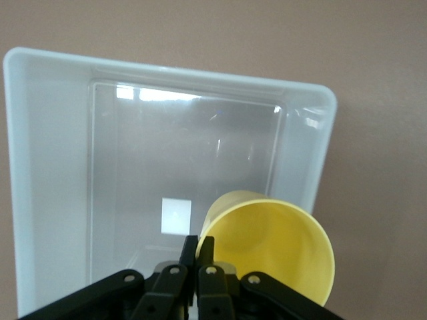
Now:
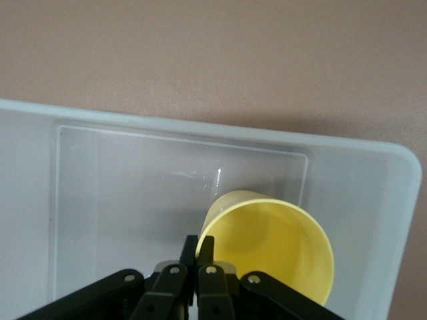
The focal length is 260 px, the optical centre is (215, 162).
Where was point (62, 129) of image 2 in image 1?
[96, 86]
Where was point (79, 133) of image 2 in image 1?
[109, 88]
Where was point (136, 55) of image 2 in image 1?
[153, 27]
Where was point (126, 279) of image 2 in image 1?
on the gripper
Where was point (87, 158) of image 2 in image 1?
[116, 108]
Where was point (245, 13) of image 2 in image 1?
out of view
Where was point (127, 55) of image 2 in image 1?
[146, 27]
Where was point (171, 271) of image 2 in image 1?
on the gripper
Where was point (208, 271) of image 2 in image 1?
on the gripper
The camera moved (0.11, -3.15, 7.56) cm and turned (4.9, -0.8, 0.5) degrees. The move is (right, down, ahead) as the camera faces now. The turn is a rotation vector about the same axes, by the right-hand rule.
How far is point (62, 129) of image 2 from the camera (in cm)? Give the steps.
Match in image 1: (96, 86)
Lens distortion: small
Corrected for the turn = (96, 86) rotated by (-4.9, 0.8, -0.5) degrees = (102, 111)
Parallax in x = 102 - 62 = 40 px
Pixels from centre = 102 - 215 = -113 px
Depth = (focal length * move right - pixels from centre * move ahead) / parallax = (260 * 0.11 - (-113) * 7.56) / 40 = (28.6 - (-854.28)) / 40 = 882.88 / 40 = 22.1 cm
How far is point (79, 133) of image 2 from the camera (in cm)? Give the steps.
Match in image 1: (109, 88)
Lens distortion: small
Corrected for the turn = (109, 88) rotated by (-4.9, 0.8, -0.5) degrees = (115, 113)
Parallax in x = 115 - 79 = 36 px
Pixels from centre = 115 - 215 = -100 px
Depth = (focal length * move right - pixels from centre * move ahead) / parallax = (260 * 0.11 - (-100) * 7.56) / 36 = (28.6 - (-756)) / 36 = 784.6 / 36 = 21.8 cm
